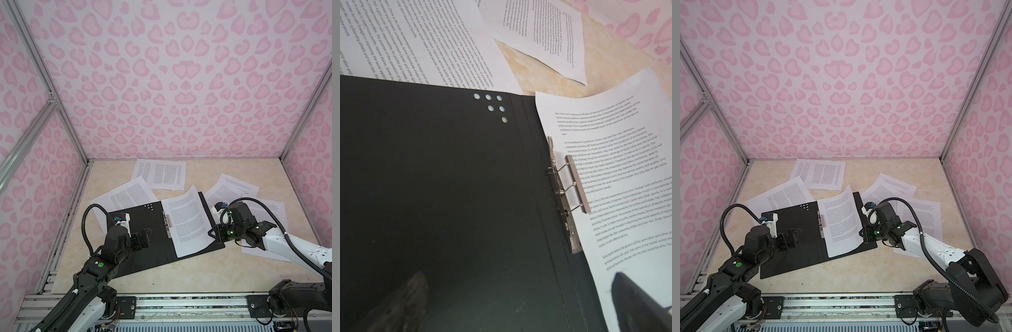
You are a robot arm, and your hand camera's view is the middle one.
Distance from the fingertips to the metal clip at pixel (578, 184): 14.6 centimeters.
